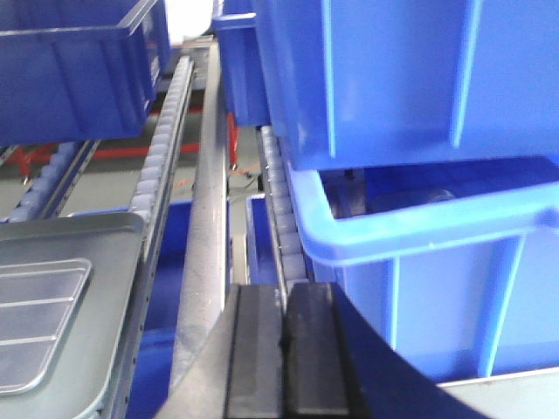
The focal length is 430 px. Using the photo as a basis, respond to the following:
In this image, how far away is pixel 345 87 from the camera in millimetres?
234

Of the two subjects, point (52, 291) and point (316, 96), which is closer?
point (316, 96)

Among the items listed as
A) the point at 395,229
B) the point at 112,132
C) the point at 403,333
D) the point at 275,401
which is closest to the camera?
the point at 275,401

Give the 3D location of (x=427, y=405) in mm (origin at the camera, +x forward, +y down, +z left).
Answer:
(67, 32, -23)

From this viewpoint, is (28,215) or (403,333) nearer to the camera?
(403,333)

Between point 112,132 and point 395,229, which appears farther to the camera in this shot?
point 112,132

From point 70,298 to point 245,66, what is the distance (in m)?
0.41

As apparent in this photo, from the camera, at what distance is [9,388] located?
0.31m

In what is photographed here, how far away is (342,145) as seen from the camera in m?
0.26

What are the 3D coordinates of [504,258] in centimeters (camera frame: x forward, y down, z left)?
(23.5, 3.5, -12.1)

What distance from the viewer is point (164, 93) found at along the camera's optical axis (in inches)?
40.31

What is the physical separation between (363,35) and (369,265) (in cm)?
11.9

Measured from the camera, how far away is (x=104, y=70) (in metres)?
0.62

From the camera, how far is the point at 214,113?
2.294 ft

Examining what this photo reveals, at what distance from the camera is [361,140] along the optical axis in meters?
0.25

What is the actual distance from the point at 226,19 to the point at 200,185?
234mm

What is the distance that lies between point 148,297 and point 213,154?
0.750 ft

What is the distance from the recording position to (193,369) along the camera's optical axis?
0.08 metres

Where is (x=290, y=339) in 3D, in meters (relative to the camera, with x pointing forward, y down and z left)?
(0.090, 0.030, -0.002)

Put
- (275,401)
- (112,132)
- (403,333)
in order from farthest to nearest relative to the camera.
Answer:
(112,132)
(403,333)
(275,401)

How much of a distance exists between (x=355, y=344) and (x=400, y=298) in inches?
6.96

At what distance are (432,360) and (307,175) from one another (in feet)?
0.49

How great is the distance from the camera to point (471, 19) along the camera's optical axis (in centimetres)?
20.8
